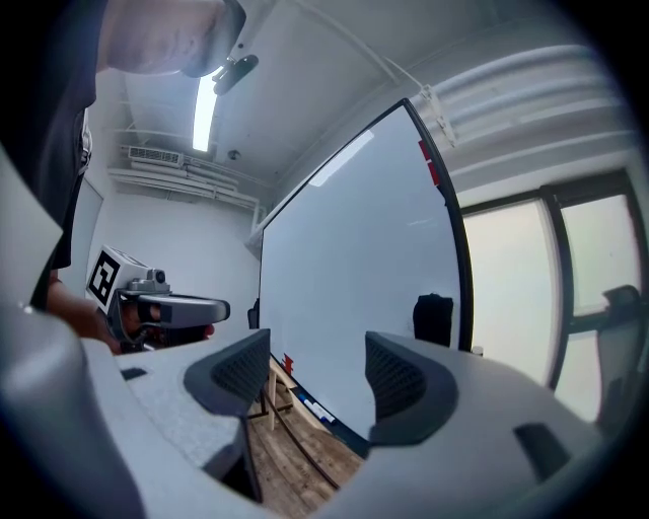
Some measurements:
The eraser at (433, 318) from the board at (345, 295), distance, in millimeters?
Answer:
250 mm
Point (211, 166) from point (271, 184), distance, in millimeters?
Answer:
1287 mm
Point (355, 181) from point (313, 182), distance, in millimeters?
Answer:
278 mm
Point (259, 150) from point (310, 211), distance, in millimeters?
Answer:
2481 mm
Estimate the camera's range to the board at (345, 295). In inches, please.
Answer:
17.1 in
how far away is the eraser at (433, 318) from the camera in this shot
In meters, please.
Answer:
0.214 m
